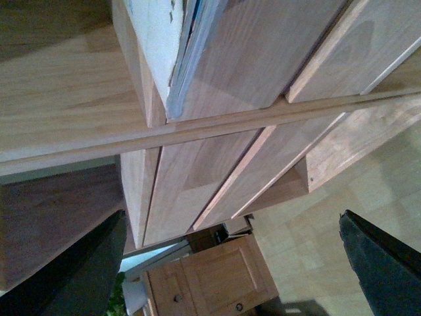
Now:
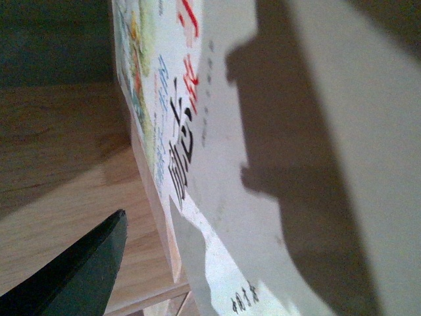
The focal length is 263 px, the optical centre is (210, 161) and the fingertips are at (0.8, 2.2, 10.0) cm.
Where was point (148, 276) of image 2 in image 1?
[124, 121]
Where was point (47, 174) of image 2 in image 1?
[31, 36]
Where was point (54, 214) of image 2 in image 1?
[42, 68]
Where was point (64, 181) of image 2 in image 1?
[49, 44]
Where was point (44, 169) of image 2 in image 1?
[28, 32]
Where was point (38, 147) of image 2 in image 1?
[20, 13]
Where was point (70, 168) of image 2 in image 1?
[53, 35]
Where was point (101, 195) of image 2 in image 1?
[84, 58]
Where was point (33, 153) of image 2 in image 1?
[15, 18]
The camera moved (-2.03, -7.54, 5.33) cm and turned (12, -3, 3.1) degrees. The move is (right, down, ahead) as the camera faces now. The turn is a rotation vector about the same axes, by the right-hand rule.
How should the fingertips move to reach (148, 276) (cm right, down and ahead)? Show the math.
In image 1: (124, 121)
Lens distortion: small
With the camera's turn undone = (124, 121) rotated by (-12, 3, -3.1) degrees = (139, 181)
Parallax in y = 181 - 276 = -95 px
Pixels from centre = 181 - 161 = 20 px
Depth = (focal length × move down - pixels from centre × move ahead) / parallax = (263 × (-7.54) - 20 × 5.33) / (-95) = (-1983.02 - 106.6) / (-95) = -2089.62 / (-95) = 22.0 cm
Right of the camera ≈ -5.2 cm
Down from the camera ≈ 9.8 cm
Offset = (right, down, depth) - fingertips = (-5.2, 9.8, 22.0) - (0.8, 2.2, 10.0) = (-6.0, 7.6, 12.0) cm
If I closed now, would that point be between the fingertips? no
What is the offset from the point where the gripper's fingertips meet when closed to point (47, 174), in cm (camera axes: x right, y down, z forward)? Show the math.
In image 1: (31, 36)
Lens distortion: small
With the camera's turn undone = (31, 36) rotated by (-12, 3, -3.1) degrees = (57, 109)
Parallax in y = 109 - 174 = -65 px
Pixels from centre = 109 - 161 = -52 px
Depth = (focal length × move down - pixels from centre × move ahead) / parallax = (263 × (-7.54) - (-52) × 5.33) / (-65) = (-1983.02 - (-277.16)) / (-65) = -1705.86 / (-65) = 26.2 cm
Right of the camera ≈ -16.5 cm
Down from the camera ≈ 1.4 cm
Offset = (right, down, depth) - fingertips = (-16.5, 1.4, 26.2) - (0.8, 2.2, 10.0) = (-17.3, -0.8, 16.2) cm
If I closed now, would that point be between the fingertips? no
